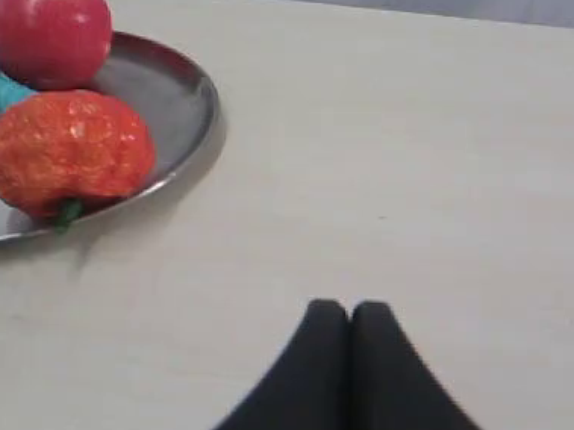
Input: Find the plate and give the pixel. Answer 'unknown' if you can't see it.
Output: 174,93
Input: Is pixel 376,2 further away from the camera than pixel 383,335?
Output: yep
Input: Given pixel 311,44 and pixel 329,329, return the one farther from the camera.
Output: pixel 311,44
